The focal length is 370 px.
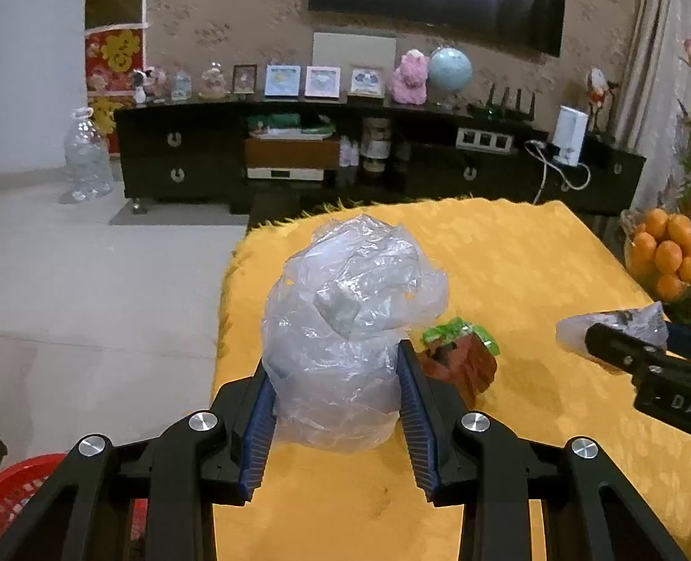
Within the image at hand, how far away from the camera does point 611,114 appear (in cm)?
149.3

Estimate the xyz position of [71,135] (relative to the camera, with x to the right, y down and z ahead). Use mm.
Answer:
(-1258, -651, 1289)

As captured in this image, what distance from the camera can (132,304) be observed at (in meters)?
0.93

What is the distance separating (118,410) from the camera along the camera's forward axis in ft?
2.16

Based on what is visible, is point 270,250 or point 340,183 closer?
point 270,250

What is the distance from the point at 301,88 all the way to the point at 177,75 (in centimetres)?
48.6

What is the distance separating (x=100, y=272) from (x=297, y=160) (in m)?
0.82

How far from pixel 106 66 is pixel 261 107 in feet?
3.08

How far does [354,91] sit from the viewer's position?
1237mm

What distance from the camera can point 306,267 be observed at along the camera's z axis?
0.378ft

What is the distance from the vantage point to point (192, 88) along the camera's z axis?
1.21 meters

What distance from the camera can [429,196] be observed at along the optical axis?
136.1cm

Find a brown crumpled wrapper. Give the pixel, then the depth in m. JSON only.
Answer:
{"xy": [462, 362], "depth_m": 0.272}

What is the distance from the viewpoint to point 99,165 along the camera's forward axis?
1.42m

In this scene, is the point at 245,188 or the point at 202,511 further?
the point at 245,188

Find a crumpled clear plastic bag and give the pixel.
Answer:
(347,319)

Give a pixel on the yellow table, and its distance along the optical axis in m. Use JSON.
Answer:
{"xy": [517, 253], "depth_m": 0.532}

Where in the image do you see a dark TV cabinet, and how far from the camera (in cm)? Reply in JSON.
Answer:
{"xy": [335, 162], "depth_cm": 138.1}

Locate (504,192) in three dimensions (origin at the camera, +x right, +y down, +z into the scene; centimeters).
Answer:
(63.8, -34.8, 138.0)

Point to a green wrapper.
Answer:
(450,330)

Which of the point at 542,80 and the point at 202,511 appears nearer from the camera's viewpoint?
the point at 202,511

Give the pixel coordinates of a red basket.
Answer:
(2,501)

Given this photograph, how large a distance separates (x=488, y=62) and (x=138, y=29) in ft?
5.48
